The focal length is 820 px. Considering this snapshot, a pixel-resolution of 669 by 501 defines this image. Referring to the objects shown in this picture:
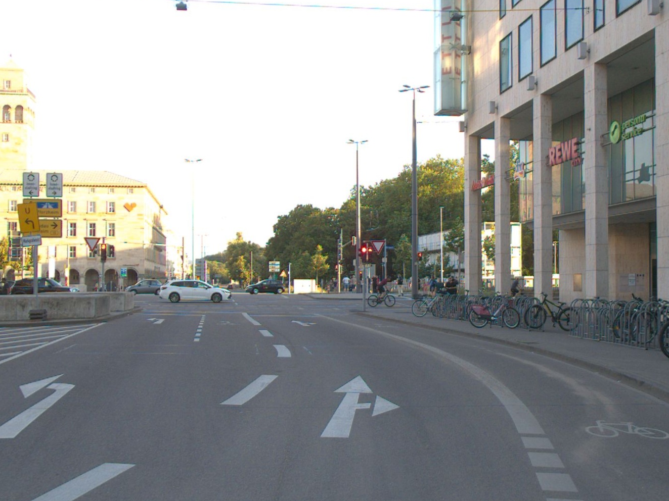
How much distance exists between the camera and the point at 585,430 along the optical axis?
303 inches

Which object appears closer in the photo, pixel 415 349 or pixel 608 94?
pixel 415 349

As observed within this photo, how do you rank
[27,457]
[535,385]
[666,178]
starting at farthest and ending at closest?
[666,178] → [535,385] → [27,457]

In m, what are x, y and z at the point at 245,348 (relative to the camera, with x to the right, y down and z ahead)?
(-1.83, 1.92, 16.85)

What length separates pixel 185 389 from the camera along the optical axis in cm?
1031

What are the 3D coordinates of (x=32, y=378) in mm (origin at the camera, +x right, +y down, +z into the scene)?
(-4125, 1663, 11306)

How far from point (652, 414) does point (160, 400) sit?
548cm

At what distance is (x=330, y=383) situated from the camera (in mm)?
11068

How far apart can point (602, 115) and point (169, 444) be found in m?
26.3

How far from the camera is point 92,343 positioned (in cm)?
1759

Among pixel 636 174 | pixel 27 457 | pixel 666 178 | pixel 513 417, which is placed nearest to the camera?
pixel 27 457

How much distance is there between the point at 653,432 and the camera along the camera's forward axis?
25.1ft

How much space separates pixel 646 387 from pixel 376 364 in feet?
14.7

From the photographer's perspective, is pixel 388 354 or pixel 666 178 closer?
pixel 388 354

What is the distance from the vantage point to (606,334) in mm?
19555

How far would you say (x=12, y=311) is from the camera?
2687 cm

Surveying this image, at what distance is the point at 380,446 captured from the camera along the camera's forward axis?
7.00 metres

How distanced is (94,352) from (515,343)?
371 inches

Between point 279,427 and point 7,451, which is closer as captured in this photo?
point 7,451

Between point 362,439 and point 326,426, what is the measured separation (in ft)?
1.83

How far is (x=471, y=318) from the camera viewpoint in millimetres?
25940

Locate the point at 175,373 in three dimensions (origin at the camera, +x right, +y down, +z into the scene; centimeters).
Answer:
(-235, 174, 1214)

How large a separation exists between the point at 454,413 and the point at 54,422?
402 centimetres
